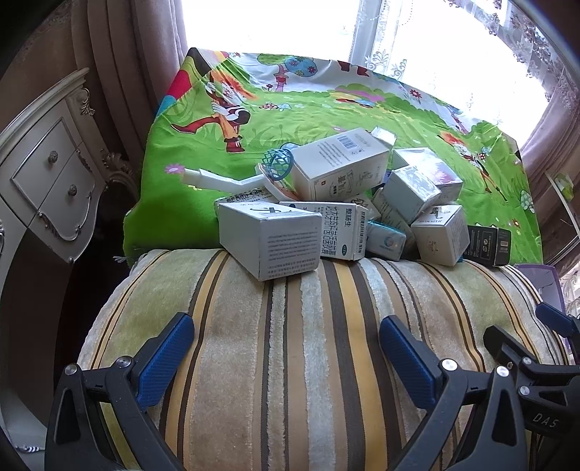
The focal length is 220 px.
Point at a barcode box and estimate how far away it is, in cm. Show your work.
Position in the image: (343, 239)
Edges: (322, 256), (323, 202)
Size in the image = √((323 - 322)² + (256 - 202)²) = 54 px
Real size ≈ 4.0 cm
Distance from the camera = focal length · real size / size in the image = 220 · 4.0 / 54 = 16.3 cm
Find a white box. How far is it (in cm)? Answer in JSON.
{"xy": [442, 234], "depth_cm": 15.2}
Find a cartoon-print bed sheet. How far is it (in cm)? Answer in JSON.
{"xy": [232, 107], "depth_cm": 35.1}
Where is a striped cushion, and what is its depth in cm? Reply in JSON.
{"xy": [285, 380], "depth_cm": 8.5}
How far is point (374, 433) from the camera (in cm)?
6.3
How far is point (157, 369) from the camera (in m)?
0.069
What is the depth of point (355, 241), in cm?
15.3
